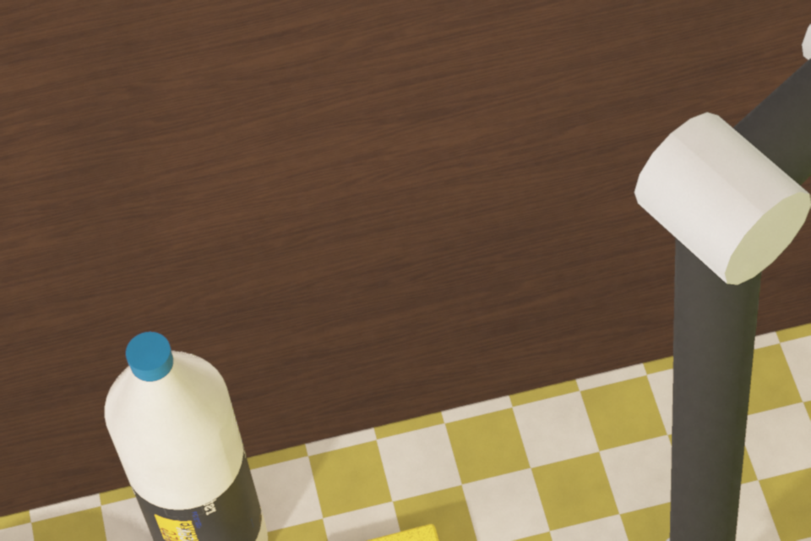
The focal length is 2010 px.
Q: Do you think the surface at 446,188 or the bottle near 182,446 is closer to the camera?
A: bottle near 182,446
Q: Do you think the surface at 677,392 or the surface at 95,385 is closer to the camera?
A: surface at 677,392
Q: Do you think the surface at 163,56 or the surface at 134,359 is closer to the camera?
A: surface at 134,359
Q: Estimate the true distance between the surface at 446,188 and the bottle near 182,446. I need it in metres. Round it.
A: 1.2
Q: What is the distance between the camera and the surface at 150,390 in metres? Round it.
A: 1.4
